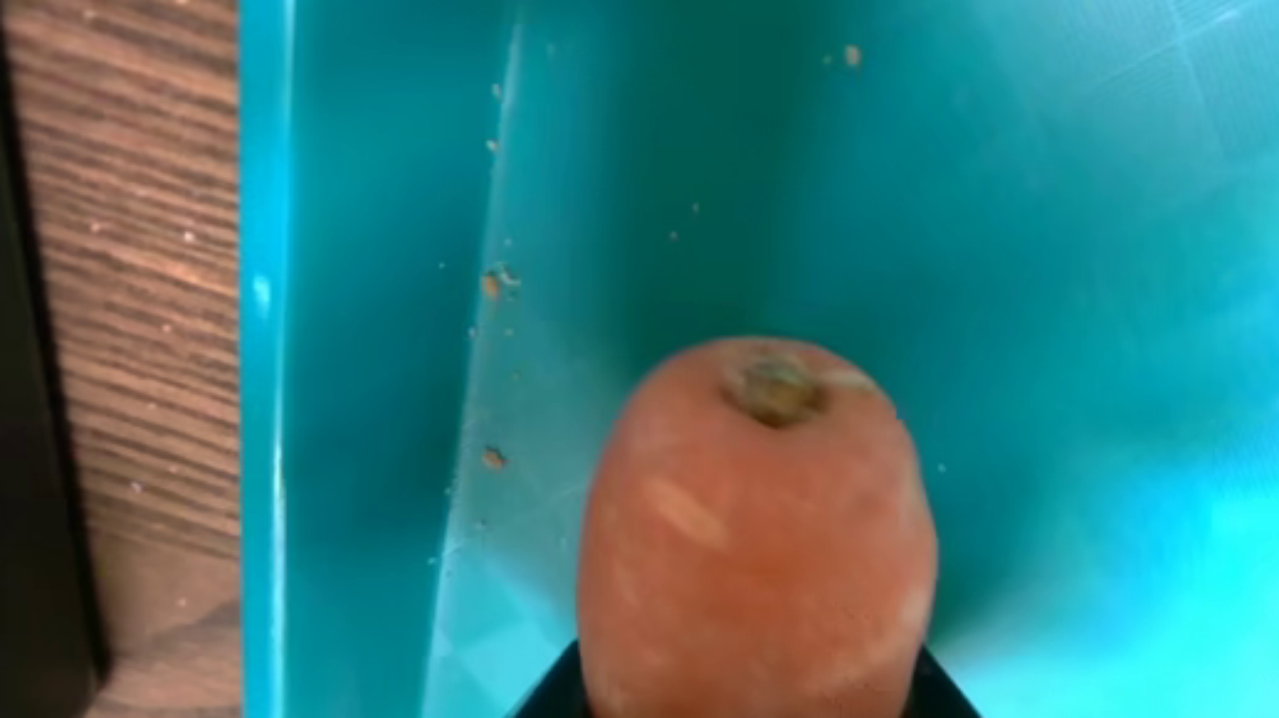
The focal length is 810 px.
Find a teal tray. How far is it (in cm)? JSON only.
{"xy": [1114, 178], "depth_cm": 7.2}
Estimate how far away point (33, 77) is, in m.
0.08
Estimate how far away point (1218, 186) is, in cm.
7.2
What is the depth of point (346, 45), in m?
0.06
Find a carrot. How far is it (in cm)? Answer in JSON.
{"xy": [756, 553], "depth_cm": 6.9}
